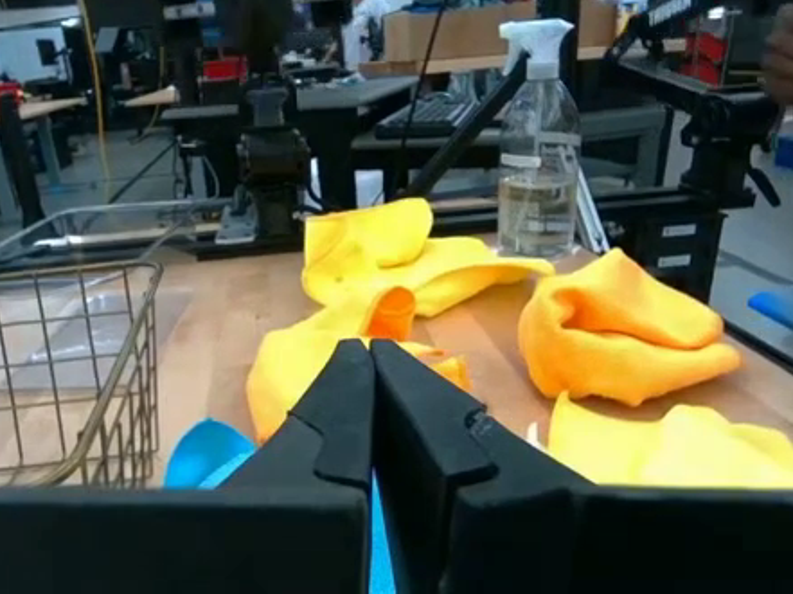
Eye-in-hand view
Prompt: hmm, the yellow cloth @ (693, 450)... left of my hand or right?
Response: right

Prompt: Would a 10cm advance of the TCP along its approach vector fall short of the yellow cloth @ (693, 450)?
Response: yes

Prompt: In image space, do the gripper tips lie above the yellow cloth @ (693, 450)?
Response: yes

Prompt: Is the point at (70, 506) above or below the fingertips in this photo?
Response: below

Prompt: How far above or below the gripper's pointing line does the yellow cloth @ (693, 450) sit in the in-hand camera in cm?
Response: 14.8cm down

